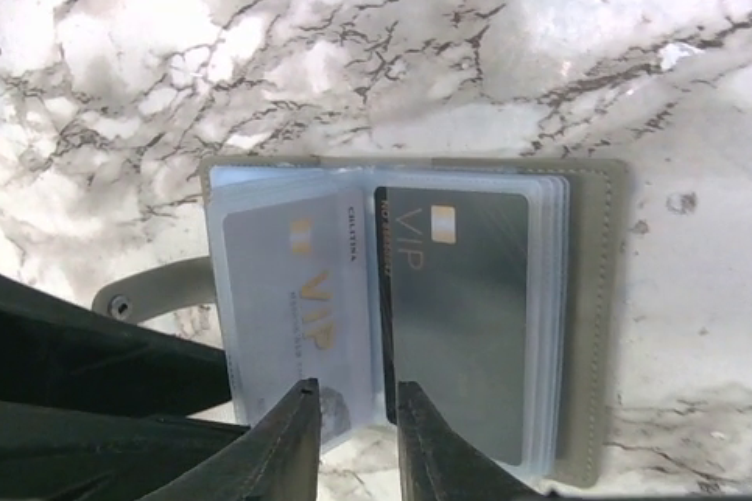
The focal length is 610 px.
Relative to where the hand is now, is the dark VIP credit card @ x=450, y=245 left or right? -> right
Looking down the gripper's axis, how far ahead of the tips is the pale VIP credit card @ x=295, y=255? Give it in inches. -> 2.1 inches
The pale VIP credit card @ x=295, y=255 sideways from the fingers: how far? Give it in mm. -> 20 millimetres to the left
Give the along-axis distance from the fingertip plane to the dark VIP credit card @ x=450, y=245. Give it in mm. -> 54 millimetres
